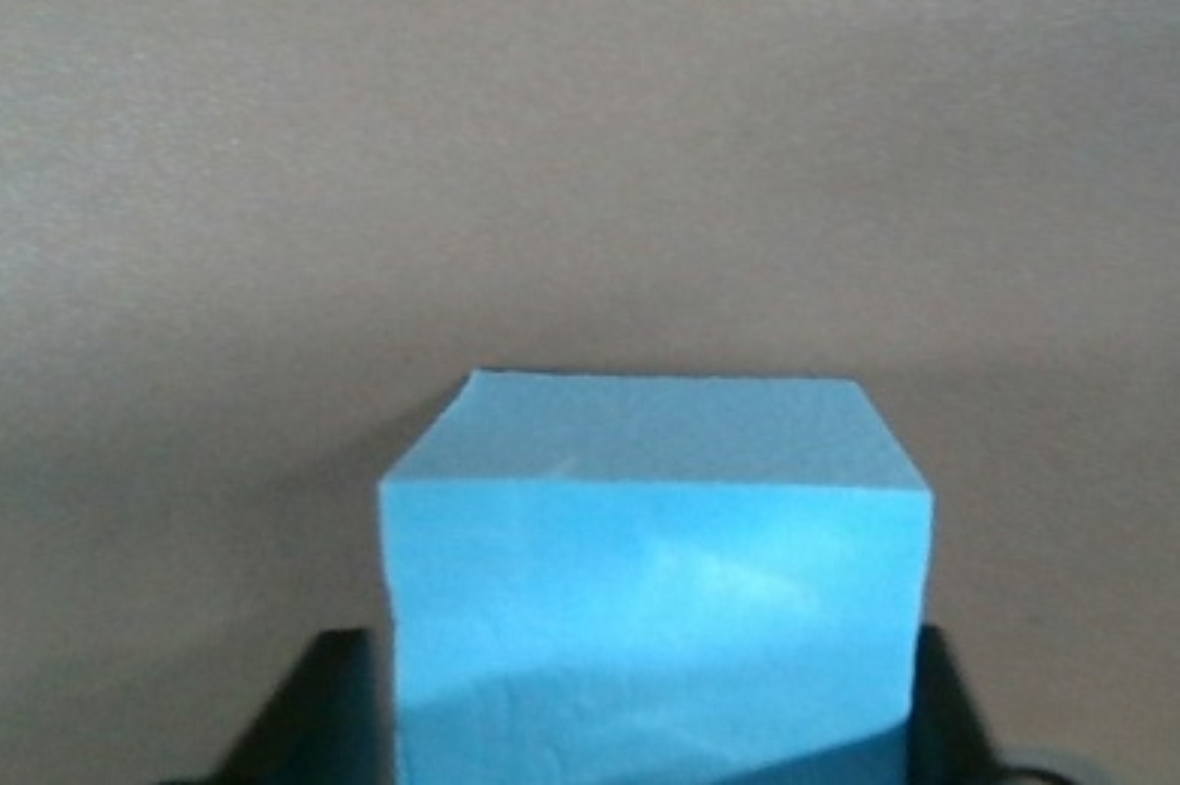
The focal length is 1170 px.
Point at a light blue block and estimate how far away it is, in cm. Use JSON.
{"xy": [657, 575], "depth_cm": 12.4}
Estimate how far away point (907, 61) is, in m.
0.176
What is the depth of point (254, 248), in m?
0.172
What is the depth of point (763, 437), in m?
0.142
